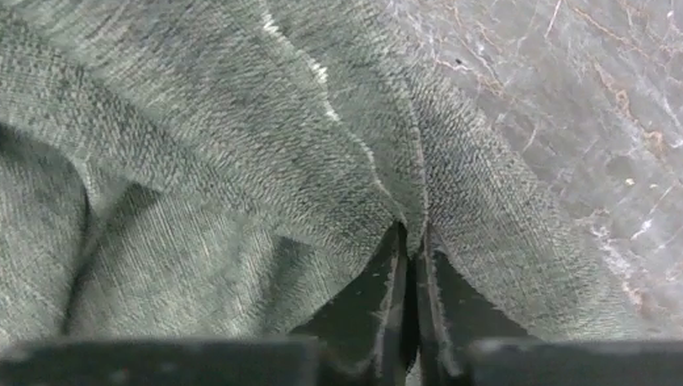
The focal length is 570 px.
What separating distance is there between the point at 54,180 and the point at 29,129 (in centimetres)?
1.9

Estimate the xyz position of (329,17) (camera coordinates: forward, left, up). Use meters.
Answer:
(0.134, 0.003, 0.041)

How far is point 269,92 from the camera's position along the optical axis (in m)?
0.141

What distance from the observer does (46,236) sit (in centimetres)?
16.1

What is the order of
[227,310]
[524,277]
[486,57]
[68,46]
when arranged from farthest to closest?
1. [486,57]
2. [227,310]
3. [524,277]
4. [68,46]

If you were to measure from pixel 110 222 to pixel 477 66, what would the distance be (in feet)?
0.428

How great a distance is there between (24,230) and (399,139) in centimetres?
10.0

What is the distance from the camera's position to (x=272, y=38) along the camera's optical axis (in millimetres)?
135

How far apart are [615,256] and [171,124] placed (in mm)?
170

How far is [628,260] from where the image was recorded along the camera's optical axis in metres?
0.215

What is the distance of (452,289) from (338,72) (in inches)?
2.55

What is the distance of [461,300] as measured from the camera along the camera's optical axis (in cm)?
9.2

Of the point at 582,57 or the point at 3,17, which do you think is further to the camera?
the point at 582,57

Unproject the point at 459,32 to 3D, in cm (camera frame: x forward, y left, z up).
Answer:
(20.0, -4.3, 5.8)

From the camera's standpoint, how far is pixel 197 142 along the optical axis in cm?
14.6

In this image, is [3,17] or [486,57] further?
[486,57]

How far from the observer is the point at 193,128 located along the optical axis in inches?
5.66

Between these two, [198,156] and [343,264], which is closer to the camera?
[198,156]

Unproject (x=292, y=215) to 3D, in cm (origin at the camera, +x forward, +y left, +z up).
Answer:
(15.9, 1.3, -0.6)

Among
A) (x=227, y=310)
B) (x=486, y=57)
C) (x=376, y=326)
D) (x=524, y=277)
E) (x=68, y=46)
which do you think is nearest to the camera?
(x=376, y=326)

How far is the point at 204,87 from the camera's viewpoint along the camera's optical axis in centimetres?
13.9

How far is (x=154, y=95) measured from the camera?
0.454 feet
